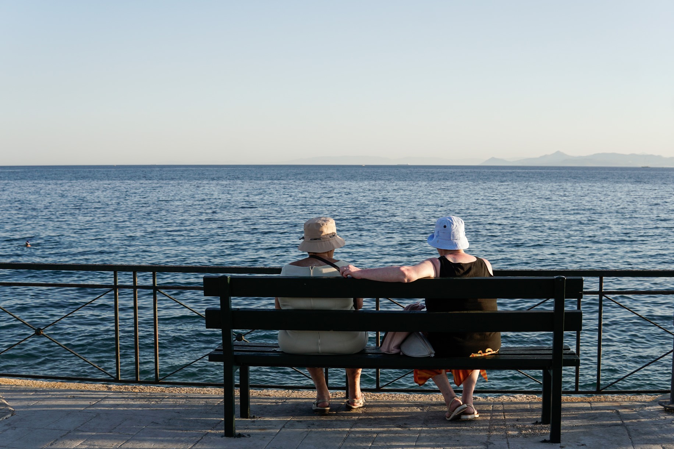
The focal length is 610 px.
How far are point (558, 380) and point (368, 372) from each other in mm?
9465

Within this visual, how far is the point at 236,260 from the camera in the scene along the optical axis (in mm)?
26422

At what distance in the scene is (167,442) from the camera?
366cm

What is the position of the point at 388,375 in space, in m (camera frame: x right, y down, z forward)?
(1.03, 3.01, 12.23)

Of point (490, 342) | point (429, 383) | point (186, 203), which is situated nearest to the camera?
point (490, 342)

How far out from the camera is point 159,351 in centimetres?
1372

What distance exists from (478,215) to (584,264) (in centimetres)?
2182

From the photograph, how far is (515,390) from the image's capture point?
4848 mm

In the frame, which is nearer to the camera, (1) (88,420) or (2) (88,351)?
(1) (88,420)

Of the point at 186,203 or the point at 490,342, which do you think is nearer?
the point at 490,342

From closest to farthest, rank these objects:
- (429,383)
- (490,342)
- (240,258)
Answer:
(490,342), (429,383), (240,258)

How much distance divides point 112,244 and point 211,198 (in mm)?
35809

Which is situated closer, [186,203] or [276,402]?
[276,402]

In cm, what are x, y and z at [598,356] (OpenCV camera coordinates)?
(208, 105, 488)

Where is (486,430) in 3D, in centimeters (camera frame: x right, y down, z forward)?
(94, 129, 383)

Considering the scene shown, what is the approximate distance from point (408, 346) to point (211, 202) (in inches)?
2363

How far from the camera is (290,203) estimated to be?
59.8 metres

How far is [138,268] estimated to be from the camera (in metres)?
4.53

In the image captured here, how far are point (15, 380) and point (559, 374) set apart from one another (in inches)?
167

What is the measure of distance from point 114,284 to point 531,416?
3.19 m

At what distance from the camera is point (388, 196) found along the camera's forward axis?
71688 mm

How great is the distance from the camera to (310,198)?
67.2 meters

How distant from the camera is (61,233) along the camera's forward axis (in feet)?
120
